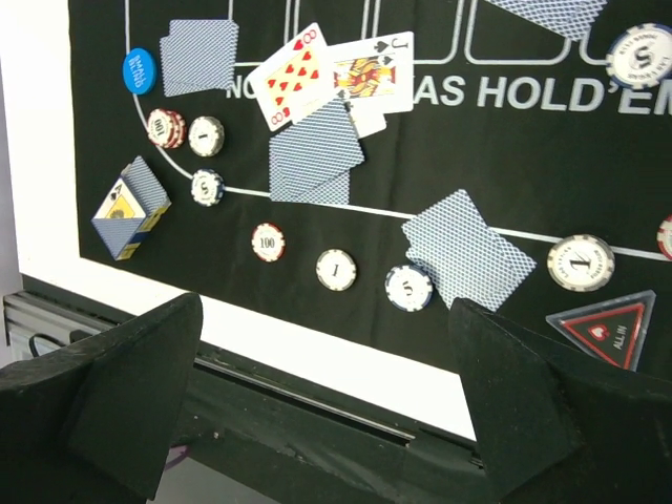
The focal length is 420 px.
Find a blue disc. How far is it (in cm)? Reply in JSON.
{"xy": [139, 63], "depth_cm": 46.6}
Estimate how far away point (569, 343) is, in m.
0.31
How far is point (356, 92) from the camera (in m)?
0.36
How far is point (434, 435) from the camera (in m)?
0.39
